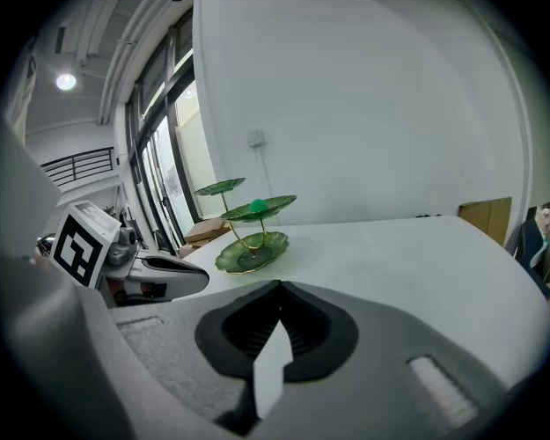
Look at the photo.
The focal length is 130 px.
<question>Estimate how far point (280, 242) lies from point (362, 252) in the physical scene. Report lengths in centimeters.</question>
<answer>Approx. 25.4 cm.</answer>
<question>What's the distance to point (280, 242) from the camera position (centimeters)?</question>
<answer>Approx. 44.5 cm.</answer>
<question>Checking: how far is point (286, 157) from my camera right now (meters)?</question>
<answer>Approx. 0.650 m.</answer>
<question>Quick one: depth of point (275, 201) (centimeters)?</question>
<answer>Approx. 39.4 cm.</answer>
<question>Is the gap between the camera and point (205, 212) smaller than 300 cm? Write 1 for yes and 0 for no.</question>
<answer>1</answer>
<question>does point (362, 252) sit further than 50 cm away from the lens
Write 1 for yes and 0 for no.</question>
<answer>0</answer>
